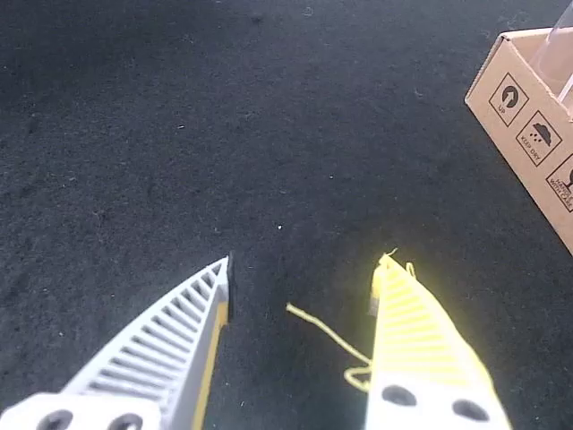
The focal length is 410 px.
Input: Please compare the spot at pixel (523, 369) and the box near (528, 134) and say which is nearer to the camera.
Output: the spot at pixel (523, 369)
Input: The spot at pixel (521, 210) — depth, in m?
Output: 0.245 m
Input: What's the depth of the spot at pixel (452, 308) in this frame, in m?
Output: 0.206 m
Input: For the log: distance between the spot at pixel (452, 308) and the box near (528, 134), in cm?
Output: 12.1 cm
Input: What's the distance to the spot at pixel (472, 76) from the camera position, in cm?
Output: 32.2 cm
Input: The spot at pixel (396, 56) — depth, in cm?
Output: 33.5 cm
